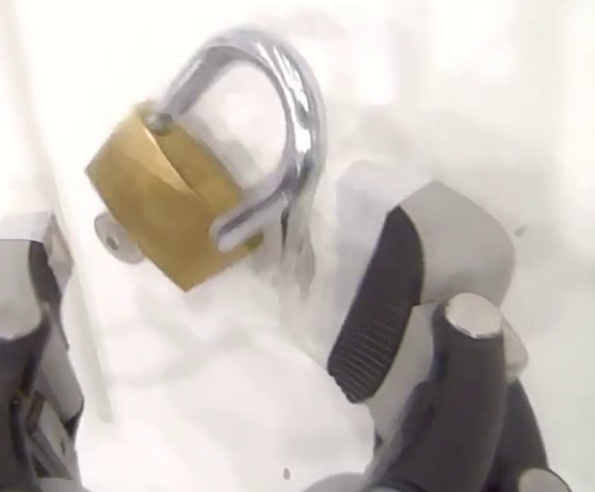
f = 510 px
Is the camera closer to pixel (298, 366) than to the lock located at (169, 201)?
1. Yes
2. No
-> 2.
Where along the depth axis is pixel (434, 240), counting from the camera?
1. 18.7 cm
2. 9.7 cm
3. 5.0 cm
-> 2.
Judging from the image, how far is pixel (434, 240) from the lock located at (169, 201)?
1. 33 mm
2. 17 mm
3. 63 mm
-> 3.
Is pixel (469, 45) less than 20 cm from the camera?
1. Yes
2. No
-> 1.
